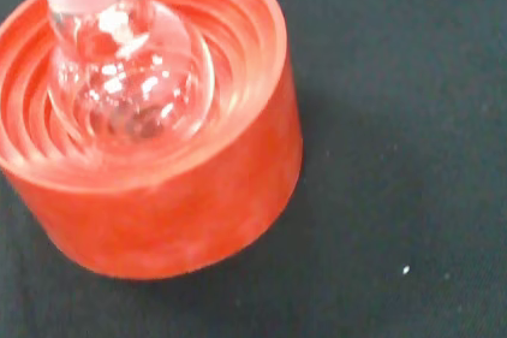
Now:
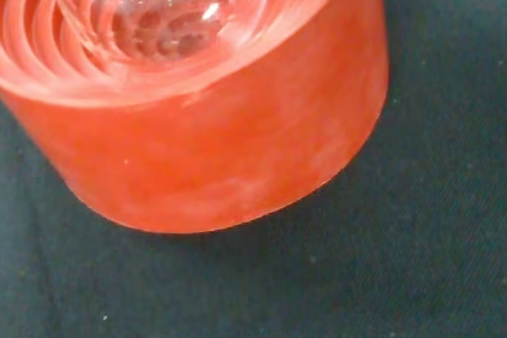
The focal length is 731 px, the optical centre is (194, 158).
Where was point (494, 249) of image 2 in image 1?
[367, 299]
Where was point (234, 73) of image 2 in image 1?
[184, 172]
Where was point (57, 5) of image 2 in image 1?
[48, 99]
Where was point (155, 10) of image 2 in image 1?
[125, 108]
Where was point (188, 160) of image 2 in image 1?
[147, 228]
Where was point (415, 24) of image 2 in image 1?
[322, 120]
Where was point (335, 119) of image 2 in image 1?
[257, 199]
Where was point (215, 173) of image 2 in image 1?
[167, 237]
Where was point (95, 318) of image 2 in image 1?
out of view
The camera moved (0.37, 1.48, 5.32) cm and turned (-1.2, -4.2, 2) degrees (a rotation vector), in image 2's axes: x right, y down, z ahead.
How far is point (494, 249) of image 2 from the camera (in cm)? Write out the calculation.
Match in image 1: (367, 299)
Lens distortion: small
With the camera's turn undone = (367, 299) rotated by (1.2, 4.2, -2) degrees = (429, 279)
Parallax in x = 429 - 494 = -65 px
Pixels from centre = 429 - 194 = 235 px
Depth = (focal length * move right - pixels from centre * move ahead) / parallax = (731 * 0.37 - 235 * 5.32) / (-65) = (270.47 - 1250.2) / (-65) = -979.73 / (-65) = 15.1 cm
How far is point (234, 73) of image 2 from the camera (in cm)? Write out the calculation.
Match in image 1: (184, 172)
Lens distortion: small
With the camera's turn undone = (184, 172) rotated by (1.2, 4.2, -2) degrees = (238, 156)
Parallax in y = 156 - 73 = 83 px
Pixels from centre = 156 - 158 = -2 px
Depth = (focal length * move down - pixels from centre * move ahead) / parallax = (731 * 1.48 - (-2) * 5.32) / 83 = (1081.88 - (-10.64)) / 83 = 1092.52 / 83 = 13.2 cm
